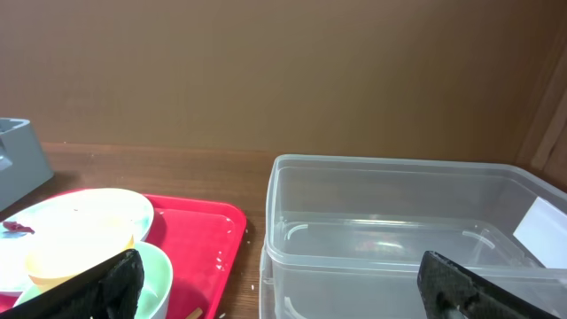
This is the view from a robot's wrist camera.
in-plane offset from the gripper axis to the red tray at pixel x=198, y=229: left: 11cm / down: 18cm
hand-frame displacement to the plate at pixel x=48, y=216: left: 32cm / down: 16cm / forward: 24cm
